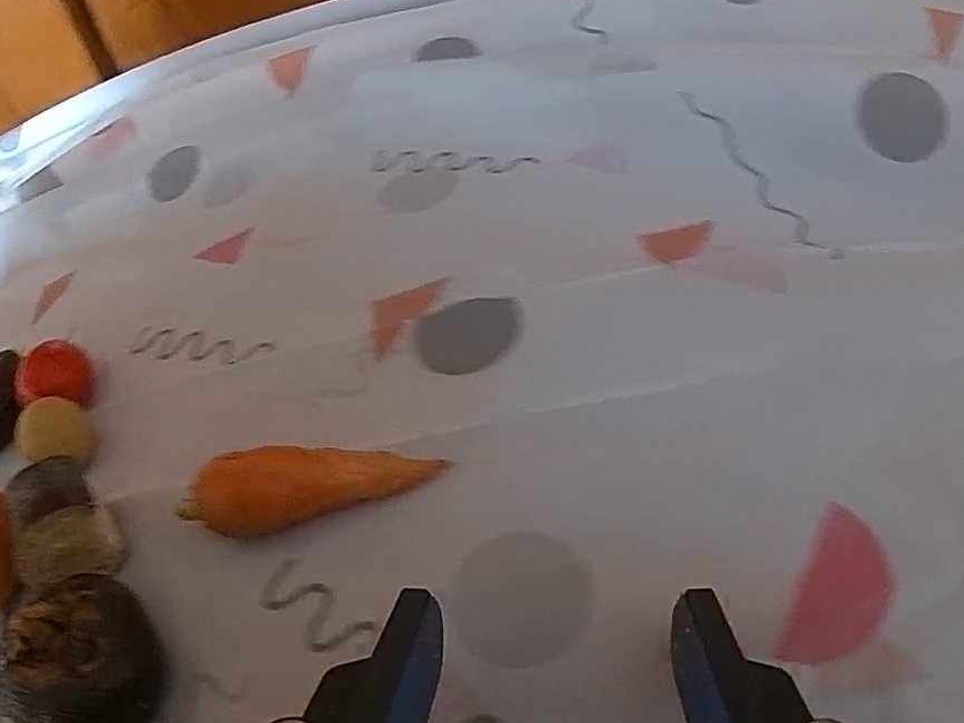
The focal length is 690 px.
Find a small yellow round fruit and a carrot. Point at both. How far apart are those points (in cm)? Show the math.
Small yellow round fruit: at (54, 428), depth ≈ 16.8 cm
Carrot: at (264, 489), depth ≈ 14.8 cm
Gap across the image ≈ 8.6 cm
Depth gap = 16.8 - 14.8 = 2.0 cm
Straight-line distance = √(gap across the image² + depth gap²) = √(8.6² + 2.0²) = 8.8 cm
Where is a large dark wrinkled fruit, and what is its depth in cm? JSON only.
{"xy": [79, 654], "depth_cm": 11.7}
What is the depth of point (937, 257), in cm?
18.3
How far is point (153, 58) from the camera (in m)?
0.357
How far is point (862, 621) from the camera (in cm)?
12.4
